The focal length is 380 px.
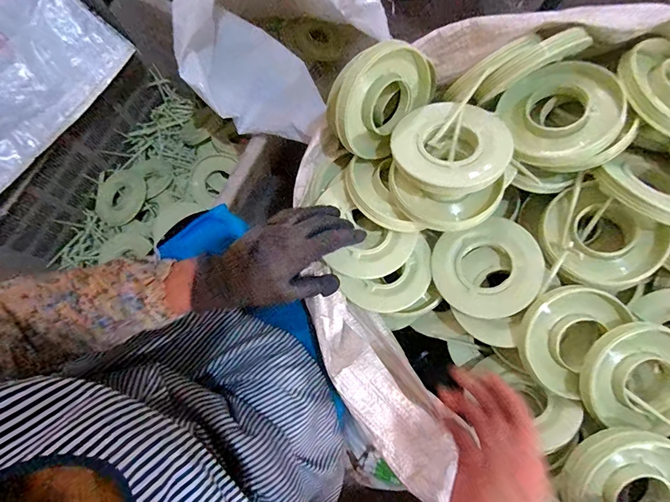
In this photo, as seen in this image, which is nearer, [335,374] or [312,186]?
[335,374]

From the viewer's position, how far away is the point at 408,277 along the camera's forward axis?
0.494m

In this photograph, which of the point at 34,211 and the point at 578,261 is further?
the point at 34,211

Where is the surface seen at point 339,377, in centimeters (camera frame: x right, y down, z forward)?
(0.5, 14.4, 43.2)

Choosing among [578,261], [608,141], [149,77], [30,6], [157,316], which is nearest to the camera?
[157,316]

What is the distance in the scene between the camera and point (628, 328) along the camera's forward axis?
16.71 inches

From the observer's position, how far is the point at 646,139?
1.515 feet

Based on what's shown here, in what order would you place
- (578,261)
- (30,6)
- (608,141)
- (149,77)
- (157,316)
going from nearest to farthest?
(157,316), (608,141), (578,261), (30,6), (149,77)

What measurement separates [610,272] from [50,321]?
1.931 ft

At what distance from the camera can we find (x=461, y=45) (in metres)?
0.476

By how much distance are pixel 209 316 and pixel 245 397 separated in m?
0.110

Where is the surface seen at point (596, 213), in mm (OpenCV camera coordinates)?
(316, -45, 460)

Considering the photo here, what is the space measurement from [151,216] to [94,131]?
0.694ft

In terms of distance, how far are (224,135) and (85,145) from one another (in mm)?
293

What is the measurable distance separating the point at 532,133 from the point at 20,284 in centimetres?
55.6

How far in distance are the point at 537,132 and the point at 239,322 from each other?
0.432 meters

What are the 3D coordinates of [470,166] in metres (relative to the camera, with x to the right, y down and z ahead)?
(0.148, -0.092, 0.413)

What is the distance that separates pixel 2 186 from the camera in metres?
0.685

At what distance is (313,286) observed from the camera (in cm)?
40.7

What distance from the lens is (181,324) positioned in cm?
46.1

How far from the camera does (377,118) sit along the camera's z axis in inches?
19.05

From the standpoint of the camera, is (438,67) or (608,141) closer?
(608,141)

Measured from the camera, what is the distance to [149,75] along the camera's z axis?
2.968 feet
